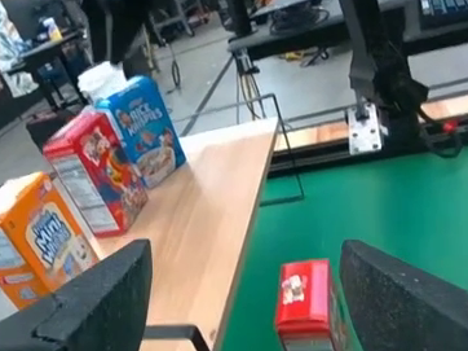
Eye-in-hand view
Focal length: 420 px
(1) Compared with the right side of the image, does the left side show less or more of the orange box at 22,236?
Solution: More
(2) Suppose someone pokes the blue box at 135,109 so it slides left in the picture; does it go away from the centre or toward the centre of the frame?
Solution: Away from the centre
